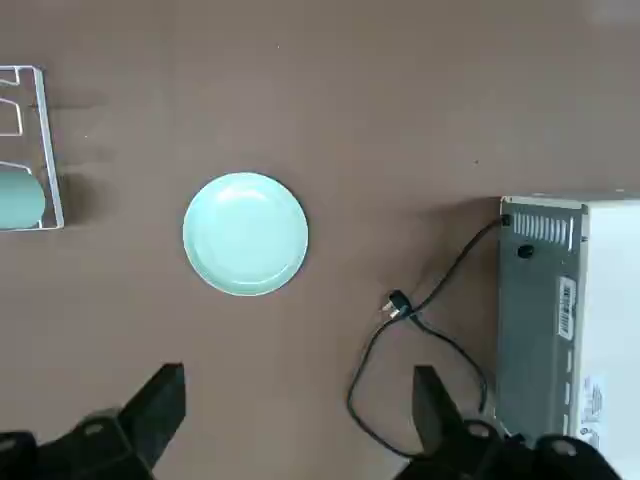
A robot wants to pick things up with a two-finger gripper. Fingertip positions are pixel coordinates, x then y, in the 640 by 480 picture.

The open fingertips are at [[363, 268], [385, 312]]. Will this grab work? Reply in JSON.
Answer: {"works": false, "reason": "misses"}

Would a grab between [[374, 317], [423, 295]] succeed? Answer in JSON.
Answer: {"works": true}

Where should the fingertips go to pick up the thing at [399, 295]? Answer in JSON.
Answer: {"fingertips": [[383, 315], [413, 295]]}

